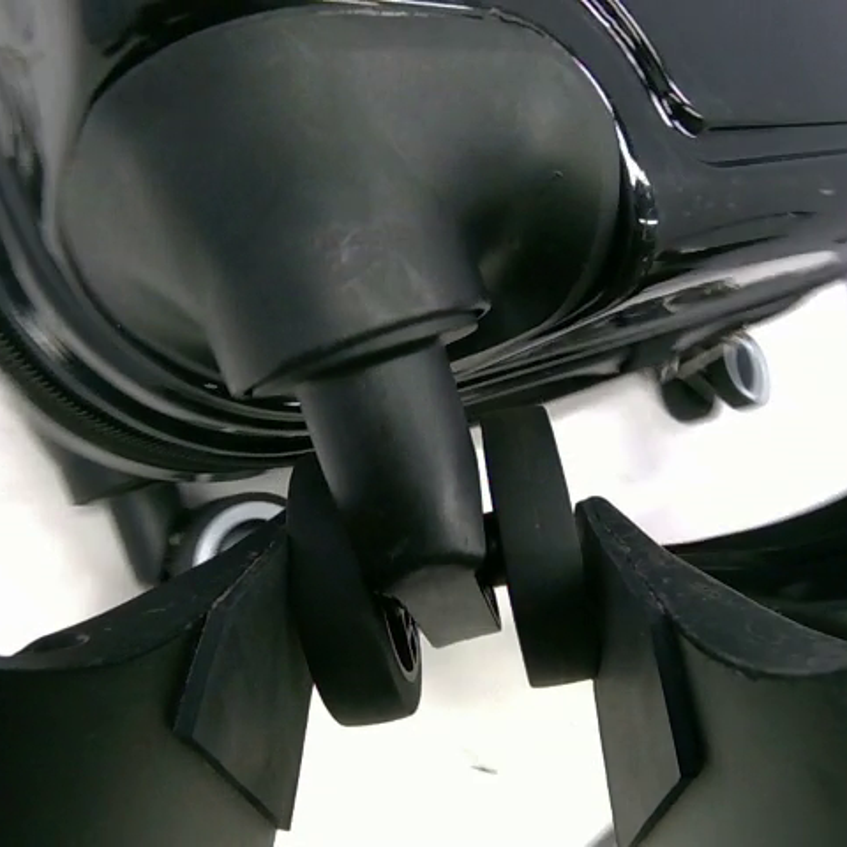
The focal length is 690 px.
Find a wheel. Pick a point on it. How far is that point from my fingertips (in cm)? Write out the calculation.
Where the fingertips would meet: at (456, 508), depth ≈ 14.9 cm
Wheel: at (539, 539), depth ≈ 11.5 cm
Forward = object depth − fingertip depth = 11.5 − 14.9 = -3.4 cm
Right of the fingertips ≈ 1.5 cm
Down from the fingertips ≈ 0.1 cm
Distance = √(forward² + right² + down²) = √((-3.4)² + 1.5² + 0.1²) = 3.7 cm
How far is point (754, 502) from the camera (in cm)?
51.6
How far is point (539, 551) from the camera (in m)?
0.115
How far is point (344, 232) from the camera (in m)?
0.092
